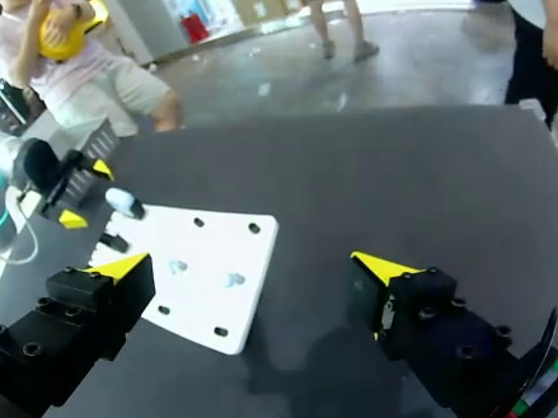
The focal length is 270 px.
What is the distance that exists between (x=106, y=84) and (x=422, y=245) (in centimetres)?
114.1

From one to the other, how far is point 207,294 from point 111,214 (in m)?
0.277

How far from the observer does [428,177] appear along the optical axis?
0.267m

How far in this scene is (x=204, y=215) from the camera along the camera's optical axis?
13.57 inches

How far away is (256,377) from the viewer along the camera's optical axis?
8.69 inches

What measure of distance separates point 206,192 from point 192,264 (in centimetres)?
11.3

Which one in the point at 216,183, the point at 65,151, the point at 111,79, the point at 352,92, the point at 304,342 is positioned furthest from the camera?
the point at 352,92

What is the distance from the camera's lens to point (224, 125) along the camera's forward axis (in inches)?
17.78

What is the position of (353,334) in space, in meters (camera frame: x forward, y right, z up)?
(0.218, 0.067, -0.115)

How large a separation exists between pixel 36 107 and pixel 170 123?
2.550m

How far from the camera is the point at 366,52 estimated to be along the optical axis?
5.546ft

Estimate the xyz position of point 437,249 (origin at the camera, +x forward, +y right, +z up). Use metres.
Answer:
(0.226, 0.152, -0.045)

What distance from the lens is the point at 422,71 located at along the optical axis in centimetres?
138.7

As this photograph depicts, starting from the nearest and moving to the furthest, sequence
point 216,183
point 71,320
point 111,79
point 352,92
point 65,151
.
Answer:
point 71,320, point 216,183, point 65,151, point 111,79, point 352,92

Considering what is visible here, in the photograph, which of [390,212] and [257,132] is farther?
[257,132]

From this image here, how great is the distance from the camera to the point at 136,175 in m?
0.457

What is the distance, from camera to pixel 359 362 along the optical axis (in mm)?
202

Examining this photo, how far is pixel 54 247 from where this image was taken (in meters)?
0.431

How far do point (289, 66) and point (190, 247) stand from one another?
198.3 centimetres

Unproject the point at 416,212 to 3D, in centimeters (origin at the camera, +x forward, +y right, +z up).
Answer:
(25.4, 14.2, -0.9)

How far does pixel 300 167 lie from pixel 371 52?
1.851 meters

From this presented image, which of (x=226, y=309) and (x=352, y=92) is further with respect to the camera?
(x=352, y=92)

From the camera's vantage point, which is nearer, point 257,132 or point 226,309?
point 226,309
